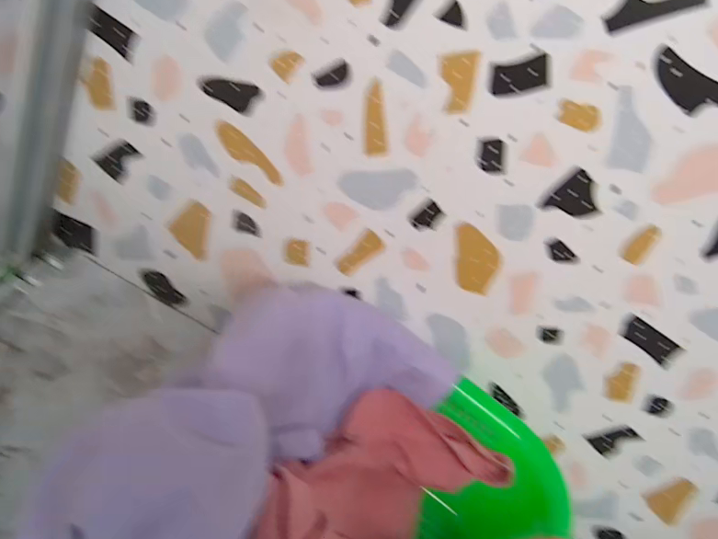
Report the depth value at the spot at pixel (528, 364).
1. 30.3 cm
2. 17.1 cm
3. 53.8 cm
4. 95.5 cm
3

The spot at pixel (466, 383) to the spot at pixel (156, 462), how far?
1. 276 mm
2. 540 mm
1

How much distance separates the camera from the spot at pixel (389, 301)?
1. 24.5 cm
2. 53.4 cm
2

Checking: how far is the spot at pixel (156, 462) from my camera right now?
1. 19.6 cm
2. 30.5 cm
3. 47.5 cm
2

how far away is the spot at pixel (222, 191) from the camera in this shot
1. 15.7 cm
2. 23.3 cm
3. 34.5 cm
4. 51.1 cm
4

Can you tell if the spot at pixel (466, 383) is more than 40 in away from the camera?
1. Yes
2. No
2

